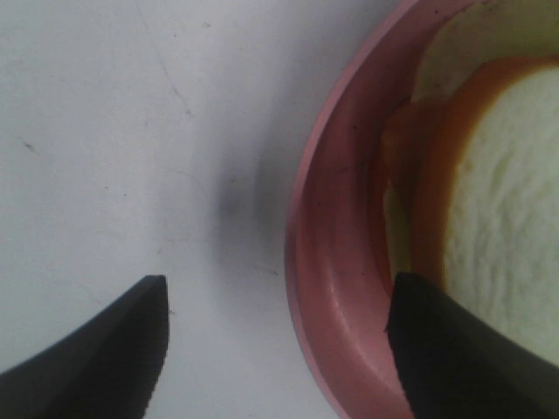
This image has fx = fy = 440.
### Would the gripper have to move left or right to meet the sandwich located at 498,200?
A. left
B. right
B

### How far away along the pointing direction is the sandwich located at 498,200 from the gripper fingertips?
0.9 cm.

